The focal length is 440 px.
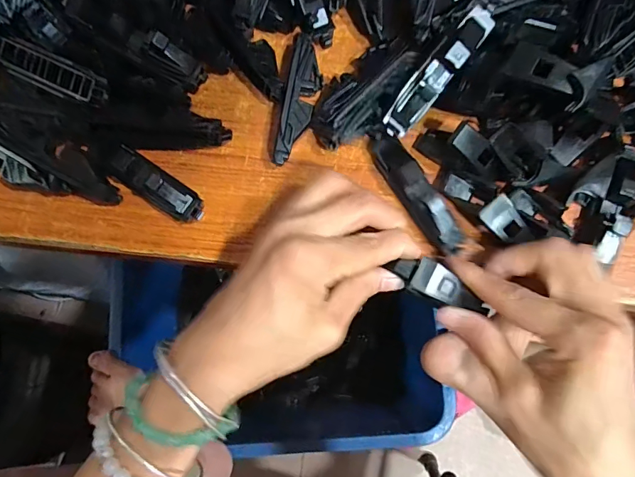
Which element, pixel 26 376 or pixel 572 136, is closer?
pixel 572 136

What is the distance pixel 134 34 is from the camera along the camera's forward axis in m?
0.243

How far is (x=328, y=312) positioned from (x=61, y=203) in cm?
17.5

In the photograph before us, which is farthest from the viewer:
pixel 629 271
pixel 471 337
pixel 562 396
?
pixel 629 271

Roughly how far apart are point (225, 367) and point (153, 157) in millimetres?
135

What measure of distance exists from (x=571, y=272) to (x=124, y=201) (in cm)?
24.3

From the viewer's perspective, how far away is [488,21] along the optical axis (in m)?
0.234

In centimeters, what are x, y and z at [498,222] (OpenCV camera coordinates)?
(9.6, -0.8, 23.5)

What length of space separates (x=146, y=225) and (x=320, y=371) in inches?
19.61

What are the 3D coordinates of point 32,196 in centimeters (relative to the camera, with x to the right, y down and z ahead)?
(-16.8, -2.5, 26.0)

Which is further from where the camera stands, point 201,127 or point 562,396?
point 201,127

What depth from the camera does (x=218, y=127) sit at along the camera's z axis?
0.830ft

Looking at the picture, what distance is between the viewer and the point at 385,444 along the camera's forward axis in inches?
20.03

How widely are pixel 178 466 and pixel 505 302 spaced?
0.181 m

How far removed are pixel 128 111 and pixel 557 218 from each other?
251 millimetres

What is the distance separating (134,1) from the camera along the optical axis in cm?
23.2

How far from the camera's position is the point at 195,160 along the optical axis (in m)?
0.264

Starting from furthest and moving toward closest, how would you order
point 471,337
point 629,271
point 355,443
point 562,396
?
point 355,443
point 629,271
point 471,337
point 562,396

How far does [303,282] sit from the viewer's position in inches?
7.53

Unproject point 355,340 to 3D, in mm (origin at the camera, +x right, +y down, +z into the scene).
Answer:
(59, 161, 690)

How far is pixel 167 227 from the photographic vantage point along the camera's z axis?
10.11 inches

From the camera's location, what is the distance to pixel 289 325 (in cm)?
19.6

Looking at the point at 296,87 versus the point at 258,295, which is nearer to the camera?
the point at 258,295
